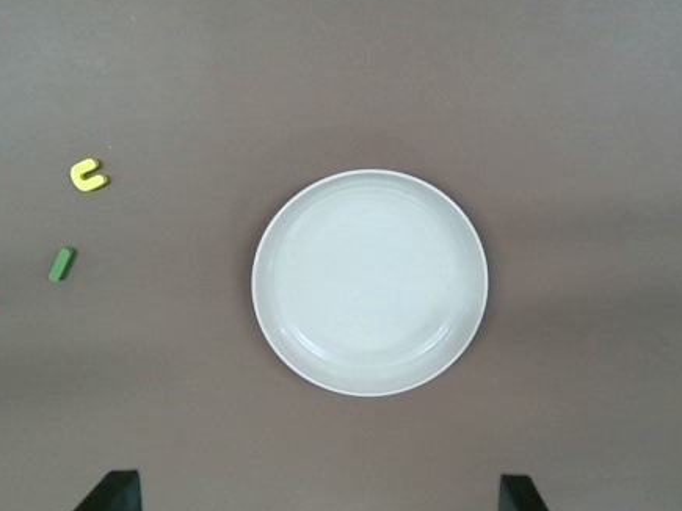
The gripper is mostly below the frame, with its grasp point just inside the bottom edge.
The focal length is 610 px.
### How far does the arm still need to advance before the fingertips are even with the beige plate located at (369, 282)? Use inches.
14.5in

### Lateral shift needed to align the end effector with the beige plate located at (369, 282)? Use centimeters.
Right: 1.7cm

